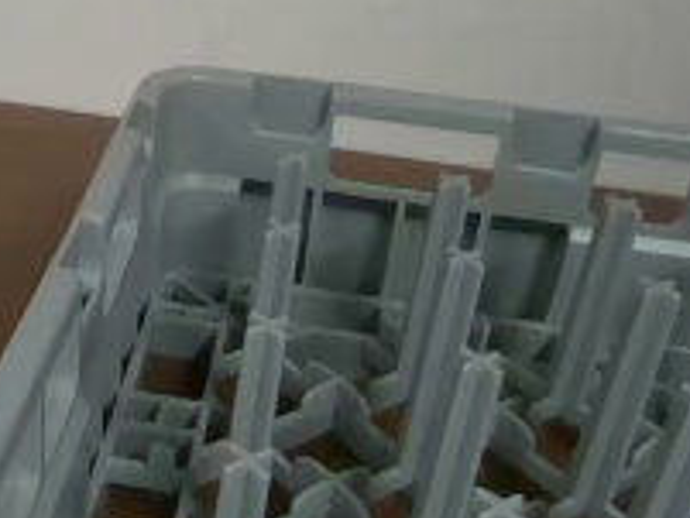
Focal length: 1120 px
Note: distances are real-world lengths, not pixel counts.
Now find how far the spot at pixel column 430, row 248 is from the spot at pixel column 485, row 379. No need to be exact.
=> 12 centimetres
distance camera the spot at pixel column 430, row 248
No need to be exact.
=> 43 centimetres
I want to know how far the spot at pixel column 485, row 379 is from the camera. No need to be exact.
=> 32 centimetres
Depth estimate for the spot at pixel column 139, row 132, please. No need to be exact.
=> 37 centimetres
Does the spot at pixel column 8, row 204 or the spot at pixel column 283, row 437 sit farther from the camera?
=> The spot at pixel column 8, row 204
